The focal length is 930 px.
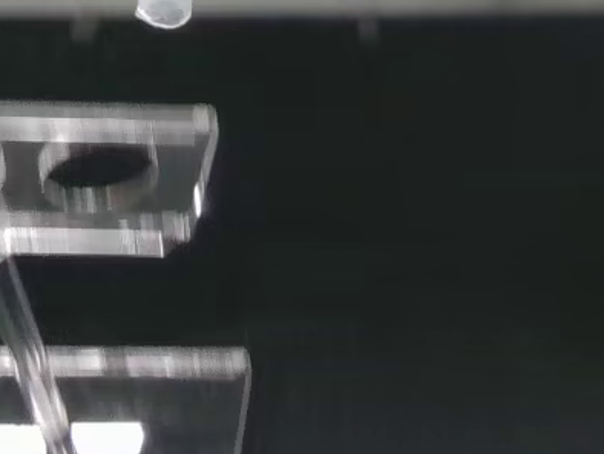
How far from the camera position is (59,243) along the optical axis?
392 mm

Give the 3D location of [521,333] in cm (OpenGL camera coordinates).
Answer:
(12.6, -6.1, -53.2)

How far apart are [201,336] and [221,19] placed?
36.4cm

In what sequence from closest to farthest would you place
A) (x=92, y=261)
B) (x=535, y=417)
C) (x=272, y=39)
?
1. (x=535, y=417)
2. (x=92, y=261)
3. (x=272, y=39)

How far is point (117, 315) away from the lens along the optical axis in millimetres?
572

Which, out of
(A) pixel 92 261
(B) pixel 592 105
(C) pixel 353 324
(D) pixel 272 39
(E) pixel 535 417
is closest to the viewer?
(E) pixel 535 417

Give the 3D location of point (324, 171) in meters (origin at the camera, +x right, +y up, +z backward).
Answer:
(0.016, 0.039, -0.656)

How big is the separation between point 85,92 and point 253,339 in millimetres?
303

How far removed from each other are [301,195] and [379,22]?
23.3cm

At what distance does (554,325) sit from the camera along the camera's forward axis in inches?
21.04

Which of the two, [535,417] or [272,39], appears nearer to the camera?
[535,417]

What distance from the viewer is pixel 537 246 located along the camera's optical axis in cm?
58.3

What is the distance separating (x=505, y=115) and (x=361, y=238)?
6.56 inches

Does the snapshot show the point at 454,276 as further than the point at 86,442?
Yes

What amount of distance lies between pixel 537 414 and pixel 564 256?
12.3cm

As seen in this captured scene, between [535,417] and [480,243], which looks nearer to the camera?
[535,417]

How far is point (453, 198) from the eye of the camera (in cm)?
62.4

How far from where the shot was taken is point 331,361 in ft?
1.739

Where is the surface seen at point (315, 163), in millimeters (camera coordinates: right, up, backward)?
(9, 45, -664)

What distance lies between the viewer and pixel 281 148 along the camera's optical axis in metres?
0.680

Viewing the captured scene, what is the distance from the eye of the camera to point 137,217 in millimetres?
393

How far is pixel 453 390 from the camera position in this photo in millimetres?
507

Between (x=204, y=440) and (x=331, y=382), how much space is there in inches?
2.95
